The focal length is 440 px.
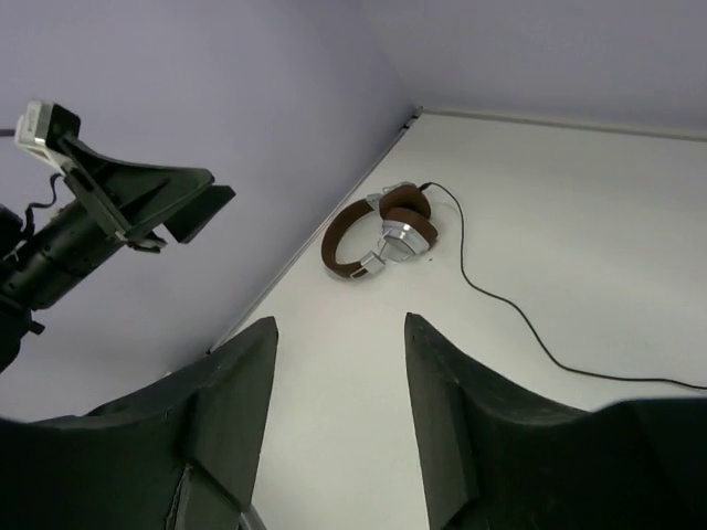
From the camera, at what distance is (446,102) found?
83.6 centimetres

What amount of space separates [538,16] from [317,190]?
468 millimetres

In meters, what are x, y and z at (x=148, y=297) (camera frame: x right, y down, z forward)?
(-0.356, 0.050, 0.747)

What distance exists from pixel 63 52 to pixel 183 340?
0.49 meters

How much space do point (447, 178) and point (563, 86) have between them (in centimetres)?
21.0

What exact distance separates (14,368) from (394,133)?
79.3 centimetres

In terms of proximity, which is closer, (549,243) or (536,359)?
(536,359)

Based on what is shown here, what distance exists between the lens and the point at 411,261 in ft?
2.16

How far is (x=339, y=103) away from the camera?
2.706ft

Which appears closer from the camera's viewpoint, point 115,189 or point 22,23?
point 115,189

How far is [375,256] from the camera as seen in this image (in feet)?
2.17

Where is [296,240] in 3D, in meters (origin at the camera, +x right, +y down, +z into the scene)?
(-0.118, -0.056, 0.874)

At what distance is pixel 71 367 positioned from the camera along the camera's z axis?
71.5 cm

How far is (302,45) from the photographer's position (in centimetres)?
74.8

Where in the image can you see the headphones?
[381,232]

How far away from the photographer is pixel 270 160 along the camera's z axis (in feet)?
2.58

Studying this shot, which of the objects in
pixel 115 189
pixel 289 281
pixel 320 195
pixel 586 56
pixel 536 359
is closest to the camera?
pixel 115 189

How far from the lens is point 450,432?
7.8cm
